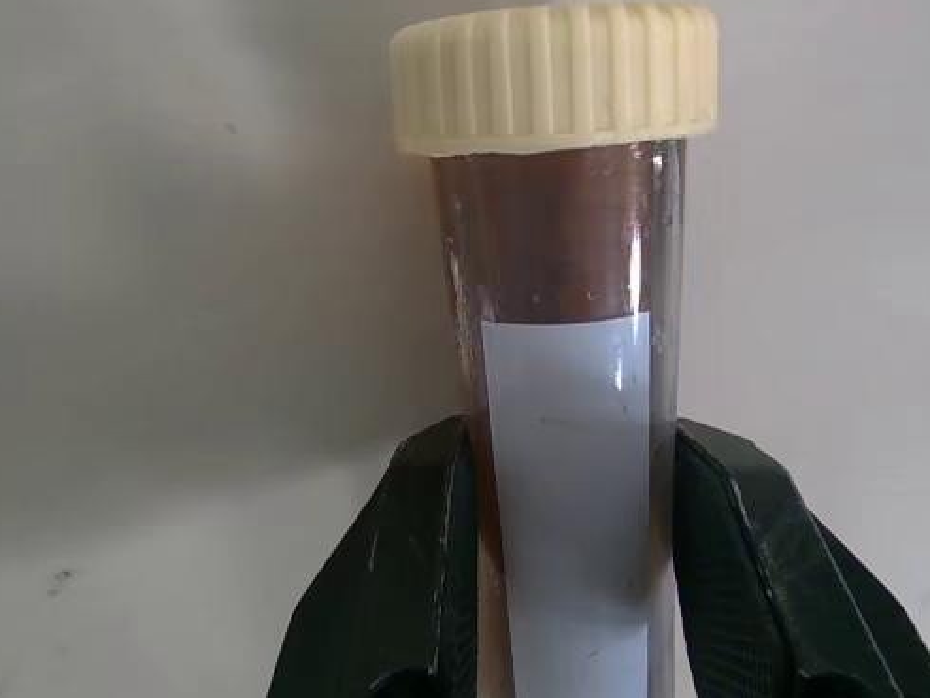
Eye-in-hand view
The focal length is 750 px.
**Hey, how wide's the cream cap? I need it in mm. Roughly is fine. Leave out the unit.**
12

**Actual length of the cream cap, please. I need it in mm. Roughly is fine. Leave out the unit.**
32

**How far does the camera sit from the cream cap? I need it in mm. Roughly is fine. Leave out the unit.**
67

